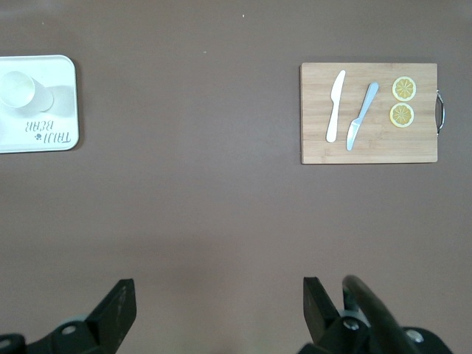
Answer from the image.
- how wide would u say the wooden cutting board is
(A) 32.5 cm
(B) 14.9 cm
(C) 70.8 cm
(D) 154.3 cm
- A
- depth of the wooden cutting board
(A) 67.9 cm
(B) 38.0 cm
- A
